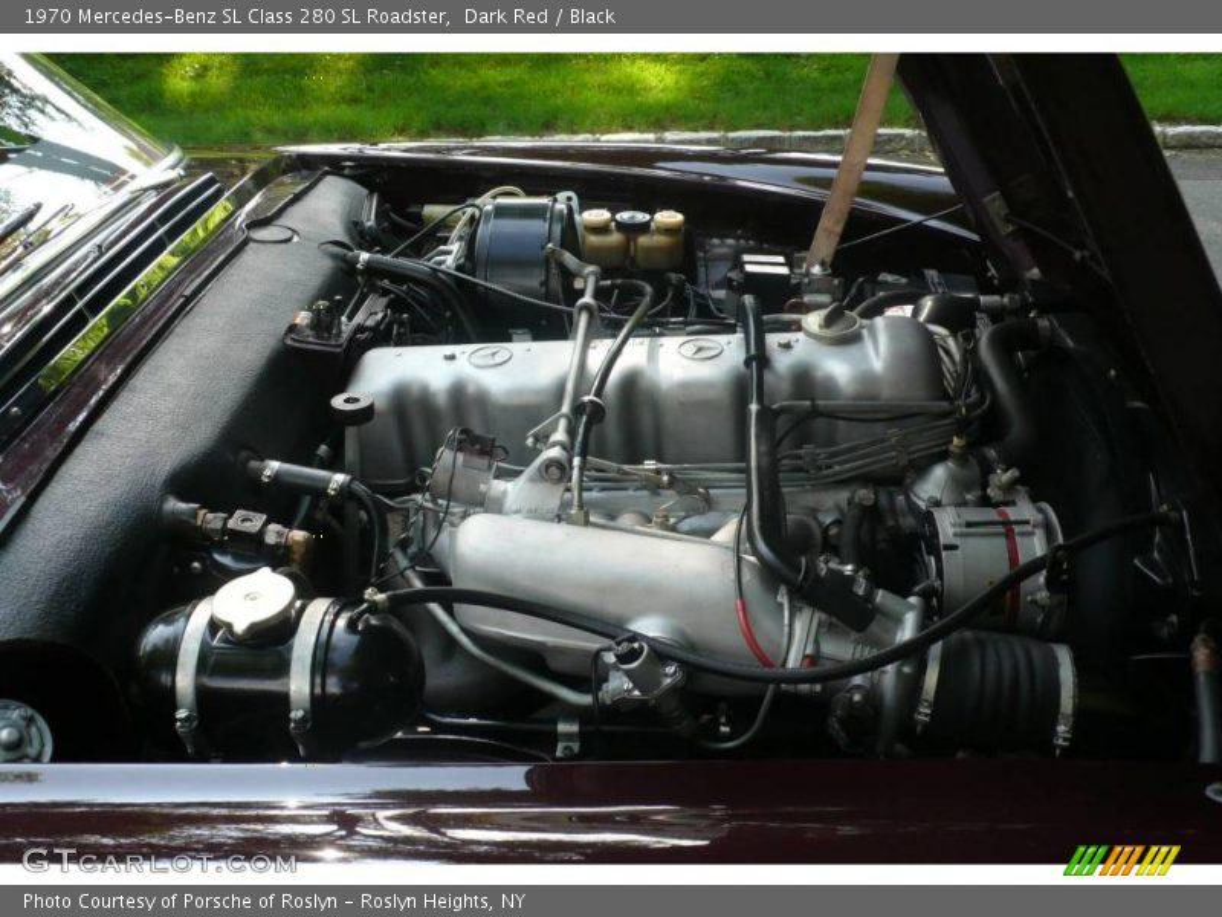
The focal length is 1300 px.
Prompt: Which sits further from the lens, the metal clamp at (x=190, y=677) or the radiator hose at (x=1010, y=388)?
Response: the radiator hose

